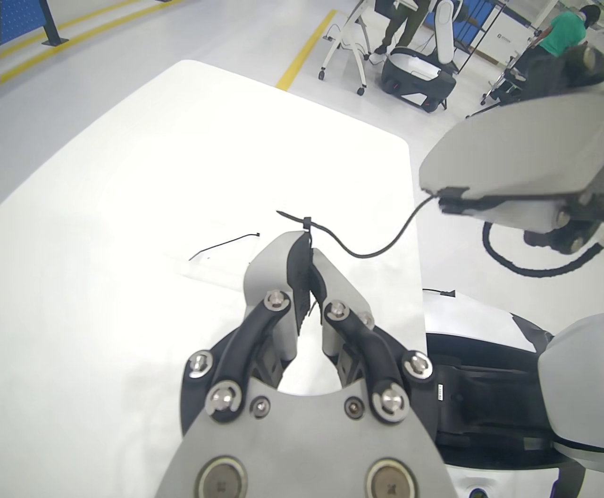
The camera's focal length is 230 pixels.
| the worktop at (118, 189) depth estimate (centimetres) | 30.1 |
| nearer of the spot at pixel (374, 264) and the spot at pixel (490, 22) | spot at pixel (374, 264) |
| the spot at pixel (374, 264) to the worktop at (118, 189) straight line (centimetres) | 38.7 |
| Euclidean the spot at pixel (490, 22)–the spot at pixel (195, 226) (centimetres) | 595.8 |
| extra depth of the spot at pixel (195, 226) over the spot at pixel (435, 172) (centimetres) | 21.4 |
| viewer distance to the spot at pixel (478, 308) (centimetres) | 67.4 |
